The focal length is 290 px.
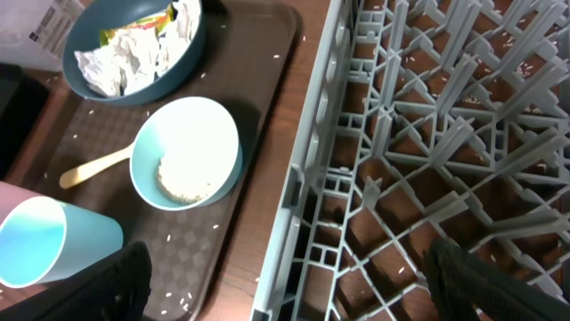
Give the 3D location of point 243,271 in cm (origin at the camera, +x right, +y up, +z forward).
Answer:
(-3.8, -11.1, 28.6)

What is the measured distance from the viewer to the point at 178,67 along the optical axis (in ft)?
1.132

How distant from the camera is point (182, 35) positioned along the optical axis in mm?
365

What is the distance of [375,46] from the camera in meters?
0.325

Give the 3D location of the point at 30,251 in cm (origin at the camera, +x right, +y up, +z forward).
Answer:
(-25.0, -9.1, 28.5)

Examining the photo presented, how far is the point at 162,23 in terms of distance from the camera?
1.279 feet

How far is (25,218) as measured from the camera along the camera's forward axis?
10.96 inches

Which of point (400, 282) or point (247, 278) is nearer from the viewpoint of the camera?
point (400, 282)

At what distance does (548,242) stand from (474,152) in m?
0.091

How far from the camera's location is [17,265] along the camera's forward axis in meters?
0.267

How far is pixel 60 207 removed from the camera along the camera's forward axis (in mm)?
260

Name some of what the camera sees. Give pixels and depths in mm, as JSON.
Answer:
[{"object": "rack", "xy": [427, 134], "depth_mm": 280}]

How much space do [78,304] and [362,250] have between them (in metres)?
0.240

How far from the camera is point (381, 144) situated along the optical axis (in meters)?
0.252

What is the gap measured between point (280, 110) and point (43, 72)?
402 millimetres

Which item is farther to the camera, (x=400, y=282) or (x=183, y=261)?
(x=183, y=261)

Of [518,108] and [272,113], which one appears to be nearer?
[518,108]

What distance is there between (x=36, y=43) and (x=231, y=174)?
34.9 cm
